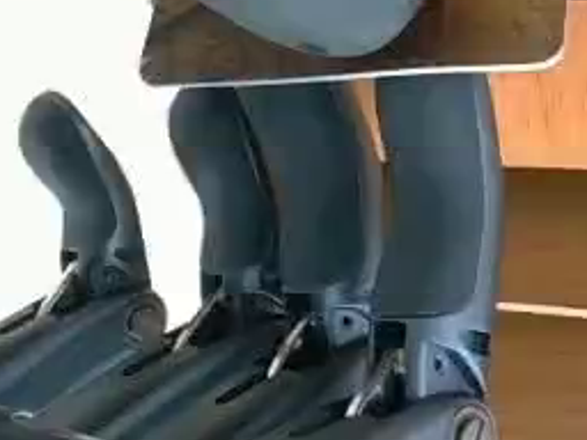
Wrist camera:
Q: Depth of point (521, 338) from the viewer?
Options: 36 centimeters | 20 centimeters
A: 20 centimeters
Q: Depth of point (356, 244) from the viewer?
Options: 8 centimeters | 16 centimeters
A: 16 centimeters
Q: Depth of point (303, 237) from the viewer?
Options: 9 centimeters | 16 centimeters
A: 16 centimeters
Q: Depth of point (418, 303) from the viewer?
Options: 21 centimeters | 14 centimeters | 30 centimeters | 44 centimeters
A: 14 centimeters
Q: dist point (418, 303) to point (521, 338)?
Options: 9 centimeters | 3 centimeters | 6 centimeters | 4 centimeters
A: 6 centimeters
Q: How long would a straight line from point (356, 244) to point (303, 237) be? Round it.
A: 1 centimeter
